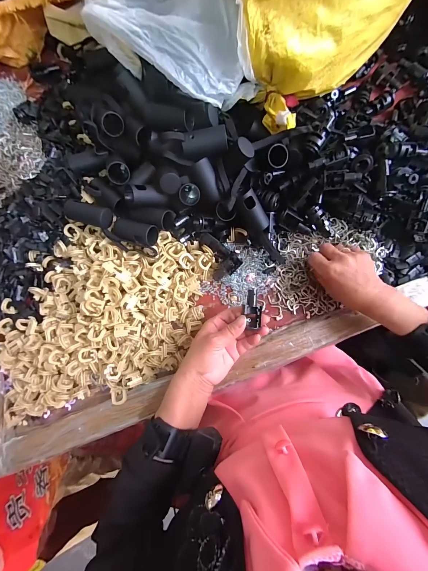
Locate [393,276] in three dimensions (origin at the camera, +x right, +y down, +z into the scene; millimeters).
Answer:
(280, -13, 395)

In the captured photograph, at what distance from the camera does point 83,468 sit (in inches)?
24.18

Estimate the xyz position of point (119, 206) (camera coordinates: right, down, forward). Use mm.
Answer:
(-141, -118, 385)

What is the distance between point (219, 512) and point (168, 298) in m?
0.260

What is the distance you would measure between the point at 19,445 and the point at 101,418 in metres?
0.127

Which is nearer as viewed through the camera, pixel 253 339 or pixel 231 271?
pixel 253 339

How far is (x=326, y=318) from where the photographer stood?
39.2cm

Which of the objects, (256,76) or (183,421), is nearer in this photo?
(183,421)

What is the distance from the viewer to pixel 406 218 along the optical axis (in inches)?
15.11

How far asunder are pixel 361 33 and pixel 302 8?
8.8 cm

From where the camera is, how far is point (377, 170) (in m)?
0.367

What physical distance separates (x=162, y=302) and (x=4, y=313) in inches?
10.39

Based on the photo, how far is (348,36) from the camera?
1.050 ft

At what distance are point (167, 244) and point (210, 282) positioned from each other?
91 millimetres

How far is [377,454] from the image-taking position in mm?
194

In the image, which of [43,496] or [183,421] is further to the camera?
[43,496]

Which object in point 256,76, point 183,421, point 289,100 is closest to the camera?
point 183,421

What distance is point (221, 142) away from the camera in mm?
346

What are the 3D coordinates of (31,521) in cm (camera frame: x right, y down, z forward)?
(-48.3, 62.5, 66.9)

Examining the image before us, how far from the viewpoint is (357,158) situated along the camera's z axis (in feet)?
1.188

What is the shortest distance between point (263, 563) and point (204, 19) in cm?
52.1

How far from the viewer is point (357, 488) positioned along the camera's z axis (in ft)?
0.553

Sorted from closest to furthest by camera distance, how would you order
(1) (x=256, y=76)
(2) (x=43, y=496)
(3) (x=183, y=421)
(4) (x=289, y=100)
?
1. (3) (x=183, y=421)
2. (1) (x=256, y=76)
3. (4) (x=289, y=100)
4. (2) (x=43, y=496)
